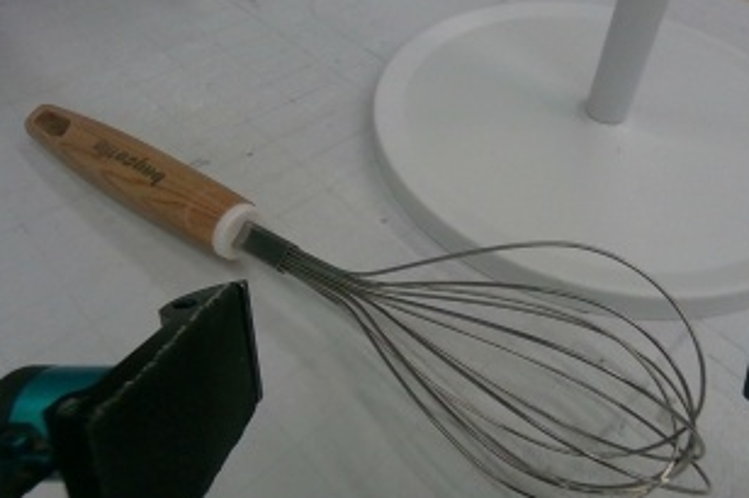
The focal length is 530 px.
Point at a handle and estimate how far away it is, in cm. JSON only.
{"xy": [156, 185], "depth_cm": 17.6}
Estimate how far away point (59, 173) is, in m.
0.206
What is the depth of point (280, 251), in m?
0.168
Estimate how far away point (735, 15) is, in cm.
32.1
